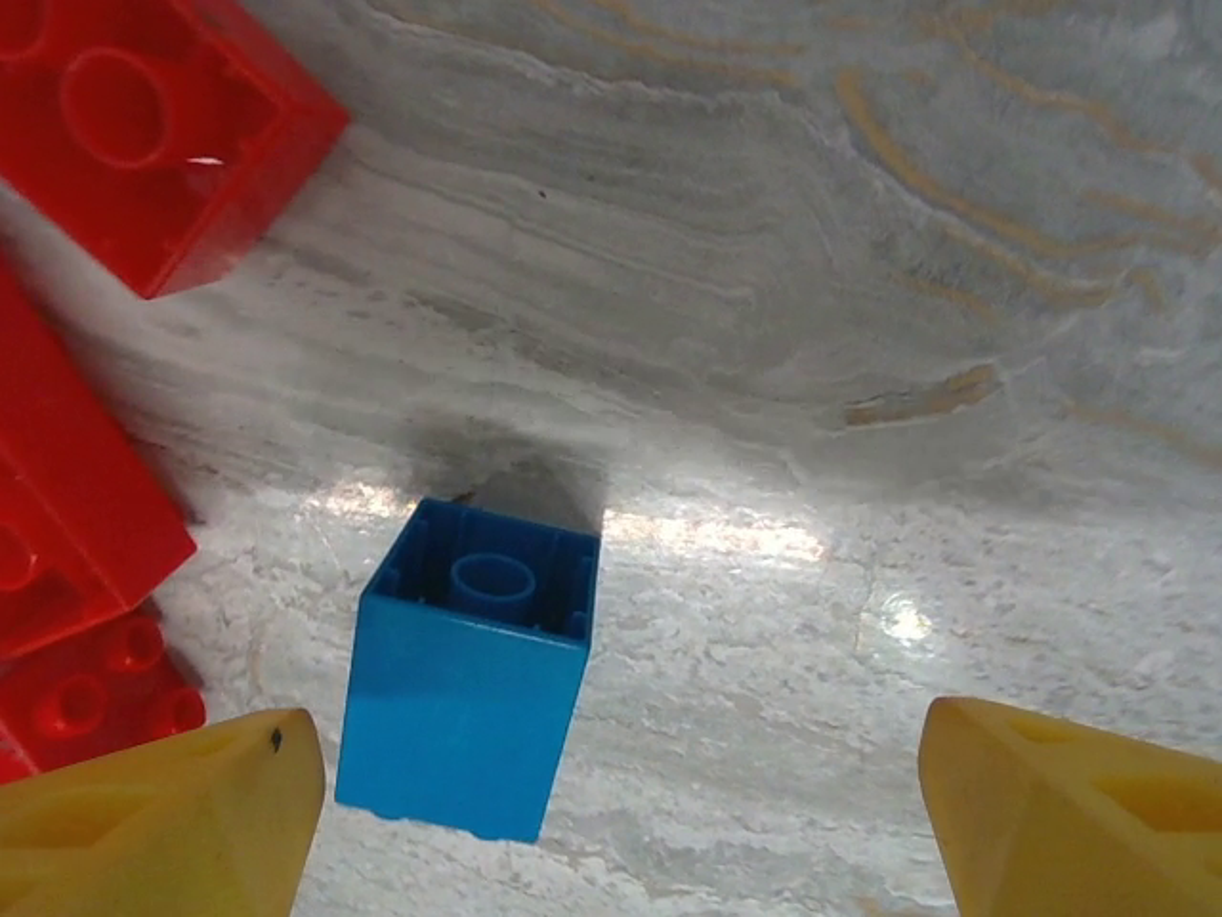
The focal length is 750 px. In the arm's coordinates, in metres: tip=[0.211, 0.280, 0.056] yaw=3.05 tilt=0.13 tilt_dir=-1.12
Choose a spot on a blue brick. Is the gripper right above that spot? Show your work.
Blue brick: pixel (468, 698)
Spot straight below the gripper: (634, 583)
Offset right in the picture ~ -0.022 m
Offset up in the picture ~ -0.001 m
Picture right, in the arm's axes = (cos(yaw), sin(yaw)) = (cos(3.05), sin(3.05)) = (-0.996, 0.091)
Picture up, in the arm's axes = (-sin(yaw), cos(yaw)) = (-0.091, -0.996)
Move = offset right * picture right + offset up * picture up = -0.022 * (-0.996, 0.091) + (-0.001) * (-0.091, -0.996) = (0.022, -0.001) m
Target = tip + move = (0.211, 0.280) + (0.022, -0.001) = (0.233, 0.279) m
Distance to move = sqrt(0.022**2 + (-0.001)**2) = 0.022 m
Lined up (within 0.02 m)? 0.022 >= 0.02, so no
